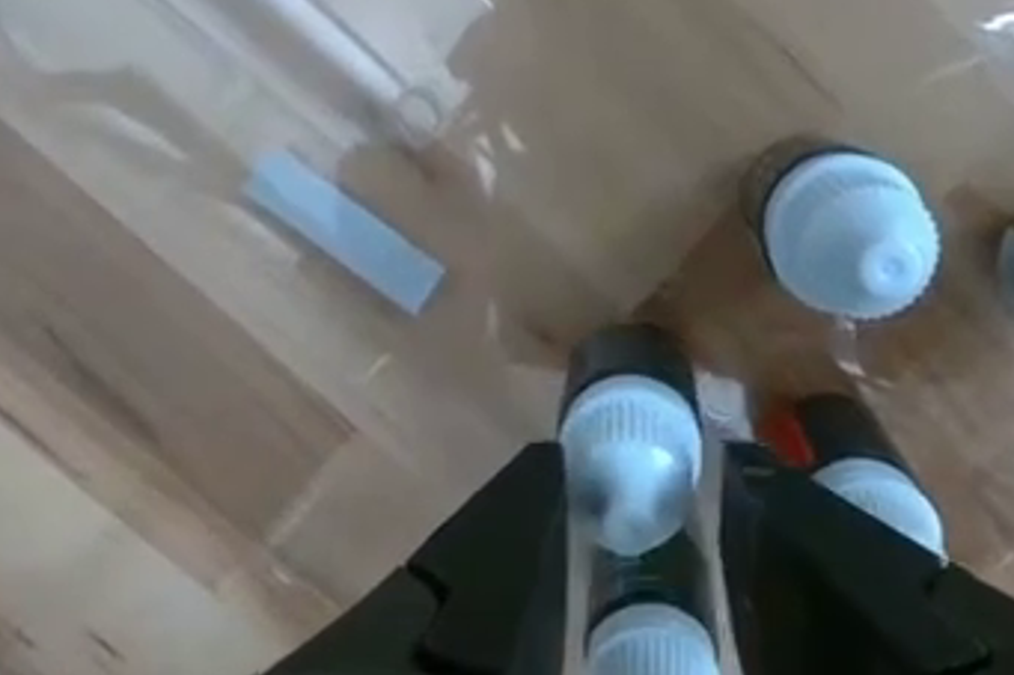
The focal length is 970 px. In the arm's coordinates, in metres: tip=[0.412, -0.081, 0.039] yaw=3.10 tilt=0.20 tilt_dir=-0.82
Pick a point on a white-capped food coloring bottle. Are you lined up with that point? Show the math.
White-capped food coloring bottle: at (628, 456)
Spot straight below the gripper: (653, 476)
Offset right in the picture ~ -0.002 m
Offset up in the picture ~ 0.005 m
Picture right, in the arm's axes = (cos(yaw), sin(yaw)) = (cos(3.10), sin(3.10)) = (-0.999, 0.042)
Picture up, in the arm's axes = (-sin(yaw), cos(yaw)) = (-0.042, -0.999)
Move = offset right * picture right + offset up * picture up = -0.002 * (-0.999, 0.042) + 0.005 * (-0.042, -0.999) = (0.002, -0.005) m
Goal = tip + move = (0.412, -0.081) + (0.002, -0.005) = (0.414, -0.086) m
Length of the move = sqrt(0.002**2 + (-0.005)**2) = 0.005 m
Lined up (within 0.02 m)? 0.005 < 0.02, so yes
